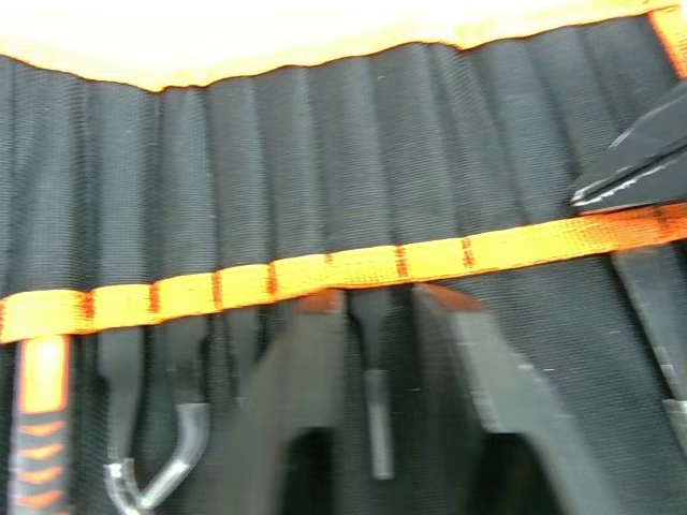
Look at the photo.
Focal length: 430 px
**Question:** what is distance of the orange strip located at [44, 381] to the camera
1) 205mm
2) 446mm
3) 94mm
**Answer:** 3

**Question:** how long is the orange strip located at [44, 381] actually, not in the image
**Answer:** 17mm.

